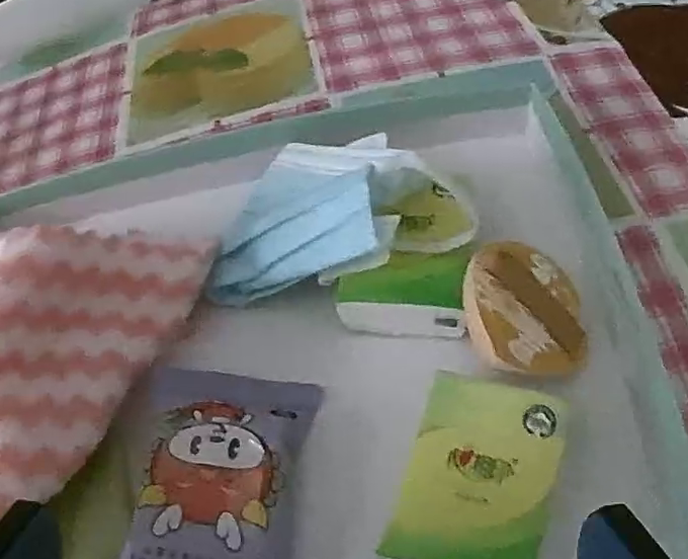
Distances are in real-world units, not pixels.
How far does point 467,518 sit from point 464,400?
0.038m

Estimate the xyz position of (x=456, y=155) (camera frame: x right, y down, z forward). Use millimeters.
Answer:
(52, -57, 280)

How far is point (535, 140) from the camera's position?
273 mm

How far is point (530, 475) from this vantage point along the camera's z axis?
0.562 feet

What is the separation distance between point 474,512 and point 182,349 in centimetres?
13.3

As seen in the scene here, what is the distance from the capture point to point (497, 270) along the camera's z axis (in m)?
0.204

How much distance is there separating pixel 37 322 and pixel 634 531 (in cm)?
19.2

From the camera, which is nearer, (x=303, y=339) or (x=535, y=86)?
(x=303, y=339)

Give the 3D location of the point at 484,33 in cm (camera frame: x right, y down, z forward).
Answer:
(8.1, -14.1, 33.2)

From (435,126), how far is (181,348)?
5.89 inches

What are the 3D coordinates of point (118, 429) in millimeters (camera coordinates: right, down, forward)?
(-86, 57, 222)

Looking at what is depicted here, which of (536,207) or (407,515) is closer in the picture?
(407,515)

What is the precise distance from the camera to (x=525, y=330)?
0.646ft

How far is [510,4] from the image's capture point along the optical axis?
0.348m

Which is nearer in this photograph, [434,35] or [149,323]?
[149,323]

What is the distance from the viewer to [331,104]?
315mm

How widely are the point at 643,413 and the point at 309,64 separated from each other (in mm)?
255

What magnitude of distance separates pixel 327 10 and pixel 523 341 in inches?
10.47

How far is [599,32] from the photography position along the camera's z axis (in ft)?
1.054

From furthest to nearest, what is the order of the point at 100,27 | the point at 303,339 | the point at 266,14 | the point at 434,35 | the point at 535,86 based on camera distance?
the point at 100,27, the point at 266,14, the point at 434,35, the point at 535,86, the point at 303,339

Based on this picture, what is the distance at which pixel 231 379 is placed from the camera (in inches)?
8.83

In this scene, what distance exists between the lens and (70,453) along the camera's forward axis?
188 mm

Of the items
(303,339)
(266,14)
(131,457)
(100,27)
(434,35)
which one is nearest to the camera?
(131,457)
